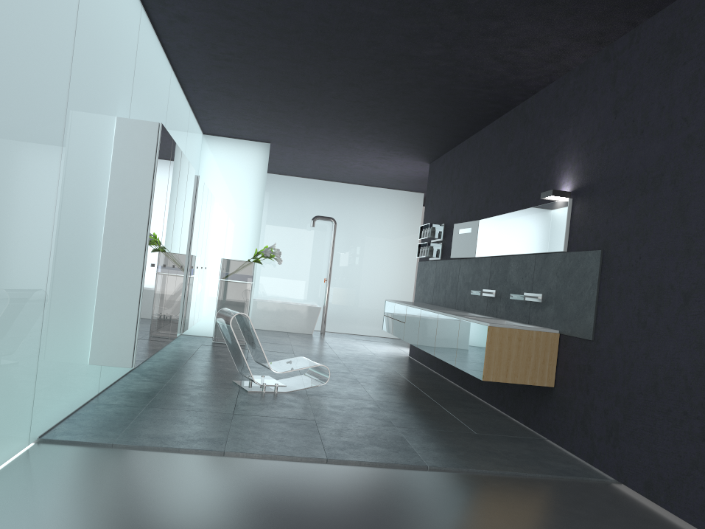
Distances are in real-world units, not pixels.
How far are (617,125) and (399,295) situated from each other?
11127mm

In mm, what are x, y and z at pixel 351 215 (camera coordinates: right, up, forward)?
(-18, 1245, 16515)

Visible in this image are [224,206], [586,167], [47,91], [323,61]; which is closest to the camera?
[47,91]

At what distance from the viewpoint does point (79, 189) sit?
4981mm

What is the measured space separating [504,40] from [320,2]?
1806mm

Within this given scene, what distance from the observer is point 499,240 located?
8.30m

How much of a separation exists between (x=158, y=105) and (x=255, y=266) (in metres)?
5.06

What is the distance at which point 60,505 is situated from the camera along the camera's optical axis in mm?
3509

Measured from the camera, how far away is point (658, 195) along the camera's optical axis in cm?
503

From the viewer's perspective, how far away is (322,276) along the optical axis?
16.4 meters

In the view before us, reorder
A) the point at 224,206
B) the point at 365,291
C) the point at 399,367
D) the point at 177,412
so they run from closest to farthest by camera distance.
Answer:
the point at 177,412 < the point at 399,367 < the point at 224,206 < the point at 365,291

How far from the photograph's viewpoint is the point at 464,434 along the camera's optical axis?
6263 millimetres

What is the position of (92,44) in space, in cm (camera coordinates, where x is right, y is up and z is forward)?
(-195, 164, 493)

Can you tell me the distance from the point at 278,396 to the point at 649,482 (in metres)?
3.84

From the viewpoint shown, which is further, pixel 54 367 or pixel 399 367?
pixel 399 367

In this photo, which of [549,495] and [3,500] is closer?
[3,500]

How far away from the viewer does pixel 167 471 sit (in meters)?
4.27

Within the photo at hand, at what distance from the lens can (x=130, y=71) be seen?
6.20 meters

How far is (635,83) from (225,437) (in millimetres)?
4500

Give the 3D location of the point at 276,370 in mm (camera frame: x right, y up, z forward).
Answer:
(-866, -1212, 7442)

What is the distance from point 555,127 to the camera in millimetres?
7102

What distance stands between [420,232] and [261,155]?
336 centimetres

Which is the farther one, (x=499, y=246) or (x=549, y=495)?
(x=499, y=246)
